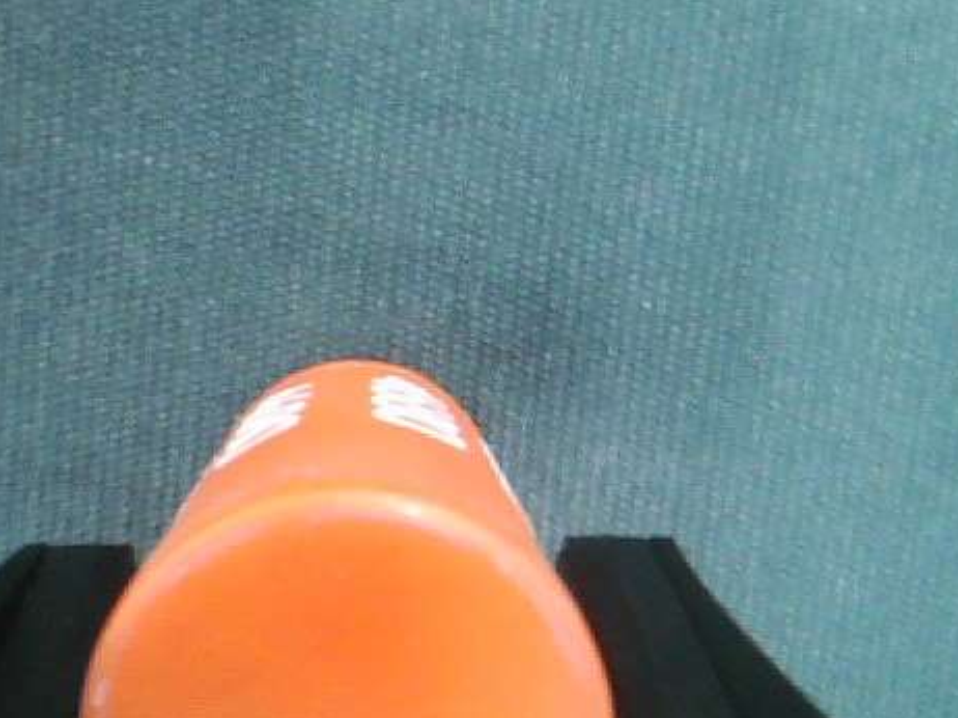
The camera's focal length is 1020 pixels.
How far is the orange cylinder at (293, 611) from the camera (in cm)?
7.9
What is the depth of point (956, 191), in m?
0.16
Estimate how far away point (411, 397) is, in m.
0.14
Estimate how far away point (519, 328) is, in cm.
16.5
